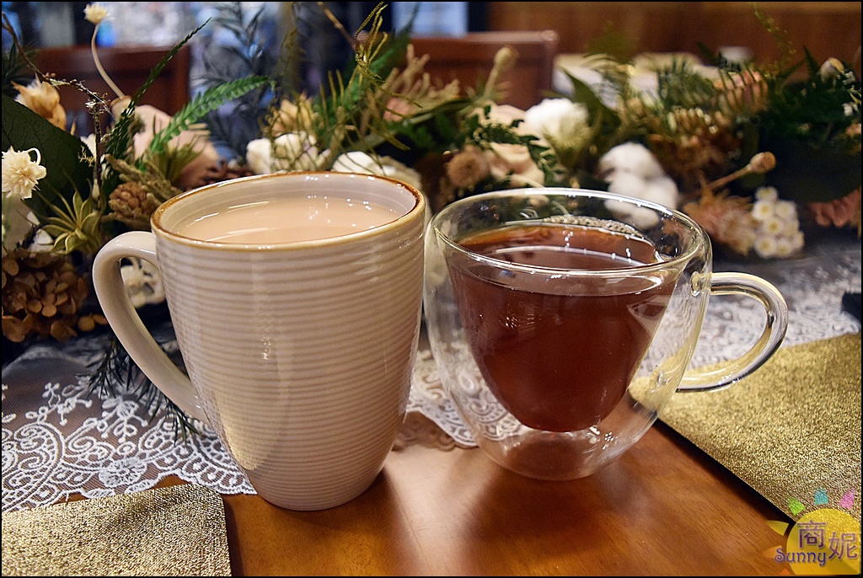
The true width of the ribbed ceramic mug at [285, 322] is 9.4 centimetres.
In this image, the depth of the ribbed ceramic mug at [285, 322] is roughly 28.3 centimetres.
